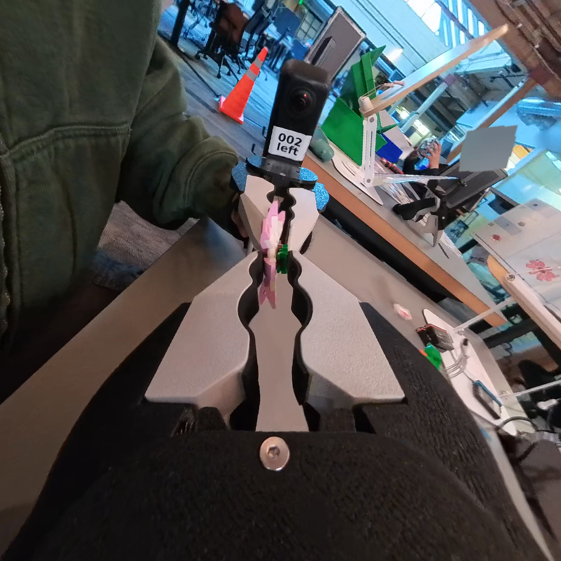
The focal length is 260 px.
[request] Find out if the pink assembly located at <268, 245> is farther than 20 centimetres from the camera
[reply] no
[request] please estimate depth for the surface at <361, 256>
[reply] 57.6 centimetres from the camera.
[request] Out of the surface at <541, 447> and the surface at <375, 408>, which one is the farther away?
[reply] It would be the surface at <541, 447>.
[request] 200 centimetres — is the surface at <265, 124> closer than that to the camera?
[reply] no
